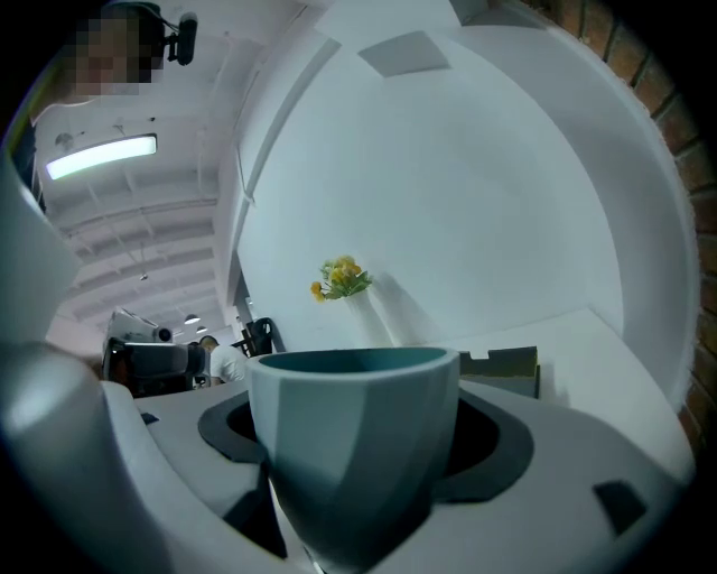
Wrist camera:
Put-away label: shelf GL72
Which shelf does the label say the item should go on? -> Shelf GL72
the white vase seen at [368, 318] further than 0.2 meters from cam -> yes
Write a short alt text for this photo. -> A fisheye view of a blue-green cup close to the camera, with yellow flowers against a white wall behind it.
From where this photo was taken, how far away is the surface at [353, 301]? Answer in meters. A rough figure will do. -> 0.47 meters
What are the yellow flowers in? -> A white vase
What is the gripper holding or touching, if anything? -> The gripper appears to be holding a blue-green cup between its jaws.
